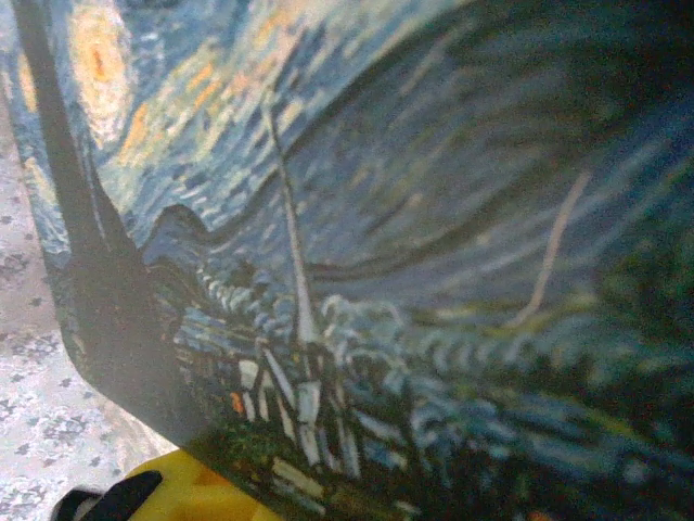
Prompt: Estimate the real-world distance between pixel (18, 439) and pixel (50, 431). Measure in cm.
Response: 3.2cm

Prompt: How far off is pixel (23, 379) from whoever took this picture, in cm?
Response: The depth is 54.2cm.

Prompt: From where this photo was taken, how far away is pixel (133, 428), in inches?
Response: Close to 17.0in.

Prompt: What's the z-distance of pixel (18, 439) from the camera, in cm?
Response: Close to 52.8cm.

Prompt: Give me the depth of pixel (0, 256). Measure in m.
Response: Roughly 0.551m from the viewpoint.

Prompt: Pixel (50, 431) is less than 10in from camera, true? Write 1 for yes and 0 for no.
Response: 0

